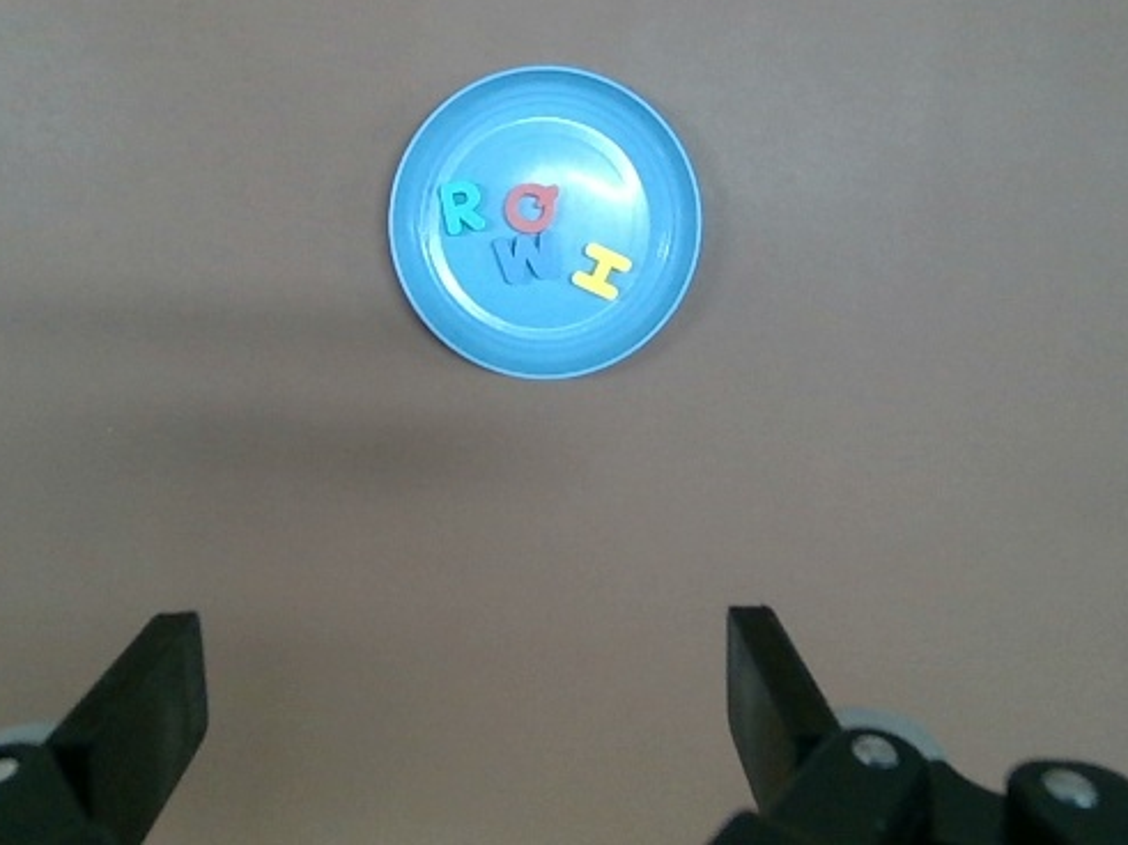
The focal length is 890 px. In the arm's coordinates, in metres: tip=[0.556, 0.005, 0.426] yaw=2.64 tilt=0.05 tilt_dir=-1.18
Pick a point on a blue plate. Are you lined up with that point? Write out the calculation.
Blue plate: at (649, 295)
Going straight down, the gripper lands at: (530, 335)
Offset right in the picture ≈ 0.077 m
Offset up in the picture ≈ 0.025 m
Picture right, in the arm's axes = (cos(yaw), sin(yaw)) = (cos(2.64), sin(2.64)) = (-0.877, 0.481)
Picture up, in the arm's axes = (-sin(yaw), cos(yaw)) = (-0.481, -0.877)
Move = offset right × picture right + offset up × picture up = 0.077 × (-0.877, 0.481) + 0.025 × (-0.481, -0.877) = (-0.080, 0.015) m
Goal = tip + move = (0.556, 0.005) + (-0.080, 0.015) = (0.476, 0.020) m
Distance to move = √((-0.080)² + 0.015²) = 0.081 m
Lined up (within 0.02 m)? 0.081 ≥ 0.02, so no
